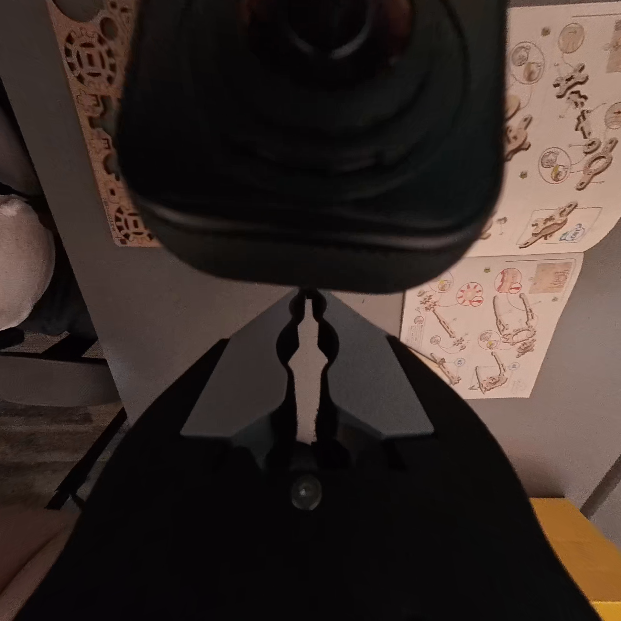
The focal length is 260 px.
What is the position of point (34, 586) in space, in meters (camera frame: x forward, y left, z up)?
(0.183, 0.194, -0.194)

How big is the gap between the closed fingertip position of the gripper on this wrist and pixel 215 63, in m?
0.118

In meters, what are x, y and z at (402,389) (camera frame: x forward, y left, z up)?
(0.076, -0.027, -0.023)

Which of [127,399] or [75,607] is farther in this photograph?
[127,399]

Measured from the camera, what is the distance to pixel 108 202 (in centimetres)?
19.7

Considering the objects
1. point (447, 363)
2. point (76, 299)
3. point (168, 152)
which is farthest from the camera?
point (76, 299)

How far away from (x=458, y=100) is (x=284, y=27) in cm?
2.7

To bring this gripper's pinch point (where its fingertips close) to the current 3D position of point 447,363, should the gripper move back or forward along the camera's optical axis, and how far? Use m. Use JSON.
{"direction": "forward", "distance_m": 0.106}

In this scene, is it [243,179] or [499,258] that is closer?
[243,179]

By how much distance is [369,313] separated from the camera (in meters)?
0.239

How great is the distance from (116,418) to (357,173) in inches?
35.37

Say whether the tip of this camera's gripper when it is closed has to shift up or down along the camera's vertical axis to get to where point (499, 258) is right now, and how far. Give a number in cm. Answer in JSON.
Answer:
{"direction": "up", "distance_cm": 3.0}

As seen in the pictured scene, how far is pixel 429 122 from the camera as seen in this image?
0.123ft

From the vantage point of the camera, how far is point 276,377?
0.080m

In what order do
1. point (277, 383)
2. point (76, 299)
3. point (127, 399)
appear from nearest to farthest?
1. point (277, 383)
2. point (127, 399)
3. point (76, 299)

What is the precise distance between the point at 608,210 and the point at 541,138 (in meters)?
0.074

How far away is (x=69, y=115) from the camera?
0.580 ft

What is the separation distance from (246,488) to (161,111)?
0.064m

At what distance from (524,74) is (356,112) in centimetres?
21.3

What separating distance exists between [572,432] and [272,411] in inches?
15.78

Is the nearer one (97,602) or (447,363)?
(97,602)

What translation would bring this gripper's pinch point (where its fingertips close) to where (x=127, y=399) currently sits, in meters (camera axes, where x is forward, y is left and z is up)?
(0.128, 0.196, -0.110)

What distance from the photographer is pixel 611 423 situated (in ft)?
0.955

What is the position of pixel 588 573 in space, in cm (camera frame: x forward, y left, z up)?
(26.9, -28.6, -27.1)

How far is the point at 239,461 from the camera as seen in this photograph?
5.8 cm

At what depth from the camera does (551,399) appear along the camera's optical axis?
0.278 m

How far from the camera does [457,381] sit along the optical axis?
26.9 centimetres
